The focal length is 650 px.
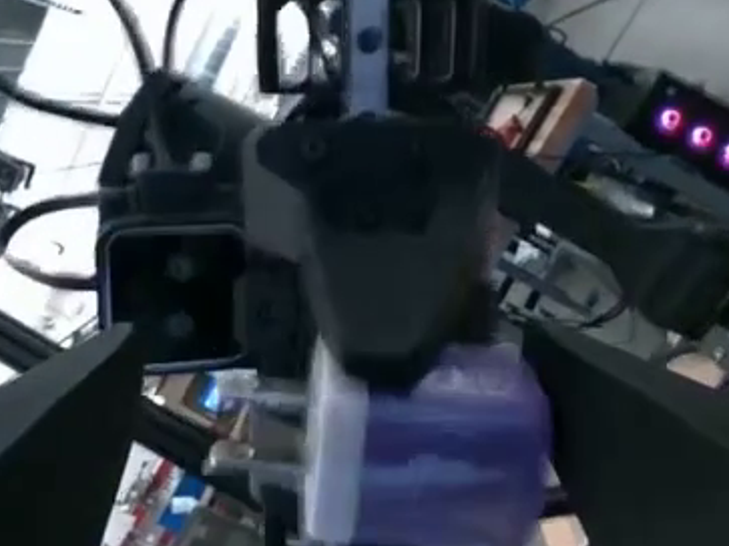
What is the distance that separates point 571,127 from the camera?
1751 mm

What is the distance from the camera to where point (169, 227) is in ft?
0.61

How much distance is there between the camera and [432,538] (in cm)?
10.2

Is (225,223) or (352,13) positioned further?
(225,223)

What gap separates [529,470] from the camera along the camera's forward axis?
9.9 centimetres

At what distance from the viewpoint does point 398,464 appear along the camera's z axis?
9.9 cm

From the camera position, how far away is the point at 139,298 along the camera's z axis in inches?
7.50

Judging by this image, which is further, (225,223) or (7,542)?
(225,223)

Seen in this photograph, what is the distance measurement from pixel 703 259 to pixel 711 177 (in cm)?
208.0

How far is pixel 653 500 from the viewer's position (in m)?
0.08

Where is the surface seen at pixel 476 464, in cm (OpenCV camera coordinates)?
(1.6, 2.8, 9.9)

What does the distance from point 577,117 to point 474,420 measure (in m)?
1.78

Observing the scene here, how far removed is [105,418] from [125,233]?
108mm

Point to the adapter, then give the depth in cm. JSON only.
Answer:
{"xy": [420, 454], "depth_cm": 9.9}

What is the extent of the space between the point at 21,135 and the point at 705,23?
138.02 inches

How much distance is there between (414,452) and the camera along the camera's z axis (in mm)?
99

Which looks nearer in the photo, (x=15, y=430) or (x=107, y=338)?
(x=15, y=430)

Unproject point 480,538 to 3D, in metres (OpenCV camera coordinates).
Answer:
(0.017, 0.040, 0.102)
